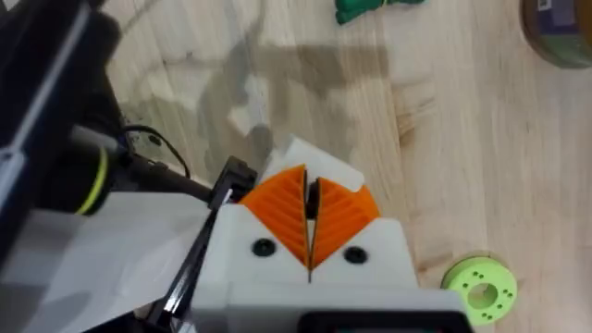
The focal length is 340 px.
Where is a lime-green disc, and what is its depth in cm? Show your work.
Position in the image: (477, 283)
Edges: (459, 260), (505, 314)
Apparent size = √((505 - 459)² + (314 - 260)²) = 71 px
Real size ≈ 9.2 cm
Depth = focal length · real size / apparent size = 340 · 9.2 / 71 = 44.1 cm
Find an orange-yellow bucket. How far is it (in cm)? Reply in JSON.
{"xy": [564, 33], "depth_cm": 29.9}
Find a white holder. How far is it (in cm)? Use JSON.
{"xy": [310, 154], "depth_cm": 16.7}
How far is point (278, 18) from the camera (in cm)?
34.2
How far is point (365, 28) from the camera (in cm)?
34.8
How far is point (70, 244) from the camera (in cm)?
14.9
